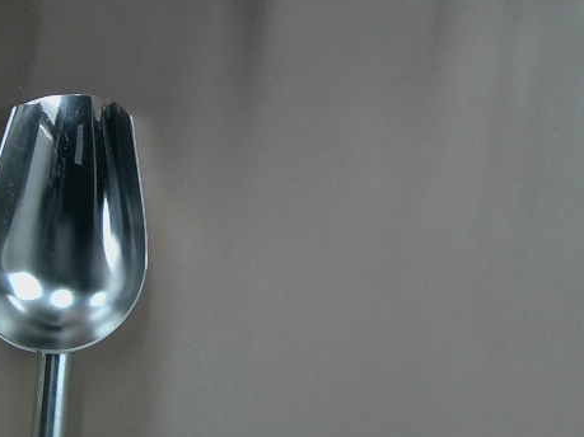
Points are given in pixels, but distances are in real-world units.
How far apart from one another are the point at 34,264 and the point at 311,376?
0.176 m

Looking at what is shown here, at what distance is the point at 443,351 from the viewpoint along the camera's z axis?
0.373m

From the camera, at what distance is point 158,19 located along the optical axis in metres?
0.337

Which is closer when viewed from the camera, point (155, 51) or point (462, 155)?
point (155, 51)

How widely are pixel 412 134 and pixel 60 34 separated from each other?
0.714ft

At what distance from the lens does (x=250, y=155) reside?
1.149 ft

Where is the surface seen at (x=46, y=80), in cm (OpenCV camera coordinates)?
(-14.5, -8.2, 33.5)

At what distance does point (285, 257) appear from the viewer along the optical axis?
0.359 m

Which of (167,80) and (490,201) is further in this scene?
(490,201)

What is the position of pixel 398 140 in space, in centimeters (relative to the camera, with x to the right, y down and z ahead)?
(6.4, -4.7, 35.7)

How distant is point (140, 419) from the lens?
36.2cm

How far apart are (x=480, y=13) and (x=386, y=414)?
250mm

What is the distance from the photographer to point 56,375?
0.318 metres

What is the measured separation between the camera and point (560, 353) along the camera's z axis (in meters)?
0.379

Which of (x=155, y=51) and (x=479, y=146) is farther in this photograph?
(x=479, y=146)

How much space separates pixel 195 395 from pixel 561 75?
0.294 metres

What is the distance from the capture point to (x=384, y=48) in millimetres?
350

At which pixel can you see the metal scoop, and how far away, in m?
(62, 225), 0.318 m
